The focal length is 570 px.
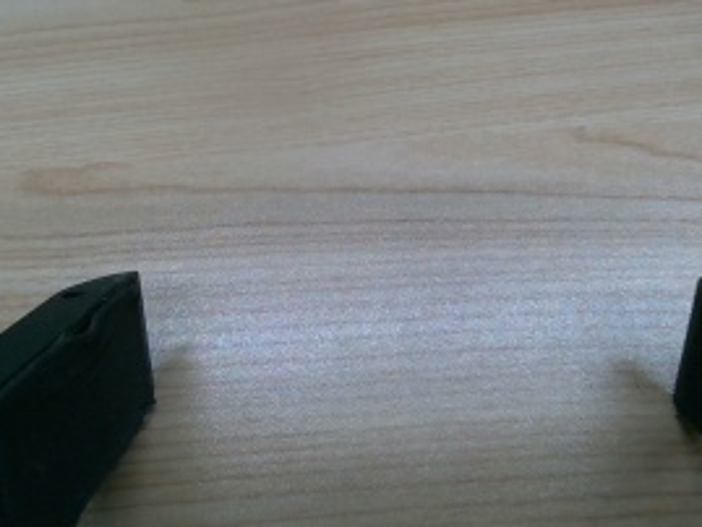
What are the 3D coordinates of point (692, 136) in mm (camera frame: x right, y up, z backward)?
(73, 27, -121)

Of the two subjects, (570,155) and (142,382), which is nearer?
(142,382)

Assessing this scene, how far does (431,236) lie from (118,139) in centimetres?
7.0

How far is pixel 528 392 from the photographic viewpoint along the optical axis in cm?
9.6

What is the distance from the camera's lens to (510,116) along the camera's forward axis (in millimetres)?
124

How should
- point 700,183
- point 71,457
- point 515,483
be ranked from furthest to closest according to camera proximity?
point 700,183 > point 515,483 > point 71,457

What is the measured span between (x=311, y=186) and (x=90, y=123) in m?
0.052

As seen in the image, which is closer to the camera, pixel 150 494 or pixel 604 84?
pixel 150 494

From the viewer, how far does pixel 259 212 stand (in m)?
0.113

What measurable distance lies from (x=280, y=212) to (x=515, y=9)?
0.262 feet

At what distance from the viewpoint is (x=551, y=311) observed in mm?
103

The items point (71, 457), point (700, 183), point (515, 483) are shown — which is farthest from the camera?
point (700, 183)

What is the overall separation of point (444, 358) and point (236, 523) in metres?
0.043

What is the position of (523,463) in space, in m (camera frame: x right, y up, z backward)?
(0.028, -0.032, -0.091)

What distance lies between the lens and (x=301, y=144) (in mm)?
121

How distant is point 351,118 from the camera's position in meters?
0.124

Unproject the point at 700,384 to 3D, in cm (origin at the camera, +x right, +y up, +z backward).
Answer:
(5.0, -1.7, -7.9)

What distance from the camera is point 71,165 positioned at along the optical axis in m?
0.119

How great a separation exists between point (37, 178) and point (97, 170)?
12 millimetres

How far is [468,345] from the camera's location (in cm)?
10.0

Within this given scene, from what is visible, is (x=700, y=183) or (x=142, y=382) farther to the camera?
(x=700, y=183)

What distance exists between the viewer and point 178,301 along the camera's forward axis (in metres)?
0.105

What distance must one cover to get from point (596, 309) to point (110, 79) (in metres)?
0.115
